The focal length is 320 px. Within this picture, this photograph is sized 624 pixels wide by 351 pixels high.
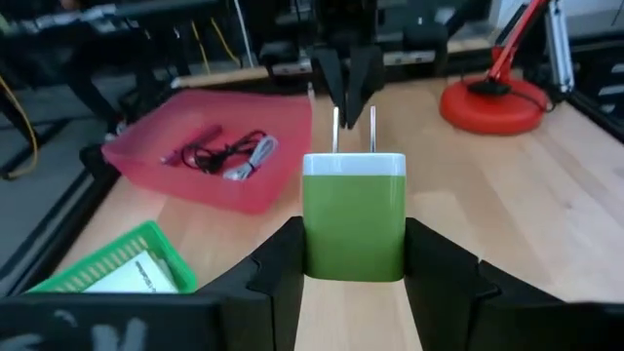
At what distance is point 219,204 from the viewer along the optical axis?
1.311 feet

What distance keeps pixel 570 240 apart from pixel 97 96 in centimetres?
276.0

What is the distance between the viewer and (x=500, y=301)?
0.06 metres

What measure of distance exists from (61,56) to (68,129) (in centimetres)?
70.6

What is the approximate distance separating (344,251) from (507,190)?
0.36m

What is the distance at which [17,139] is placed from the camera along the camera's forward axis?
2.51 m

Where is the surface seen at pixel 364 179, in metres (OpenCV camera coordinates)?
(0.014, 0.000, 0.088)

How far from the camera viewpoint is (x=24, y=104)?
3.08 m

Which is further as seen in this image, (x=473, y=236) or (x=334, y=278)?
(x=473, y=236)

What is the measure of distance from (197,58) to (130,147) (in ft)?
7.06

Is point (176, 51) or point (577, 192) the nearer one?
point (577, 192)

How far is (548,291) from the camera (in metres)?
0.28

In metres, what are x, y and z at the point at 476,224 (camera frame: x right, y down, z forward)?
(0.175, 0.050, 0.339)

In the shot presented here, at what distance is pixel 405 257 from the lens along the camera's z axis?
94 millimetres

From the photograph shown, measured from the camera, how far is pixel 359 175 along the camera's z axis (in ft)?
0.29

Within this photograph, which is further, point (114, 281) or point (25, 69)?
point (25, 69)

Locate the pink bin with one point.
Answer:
(210,146)

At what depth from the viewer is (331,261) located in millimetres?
92
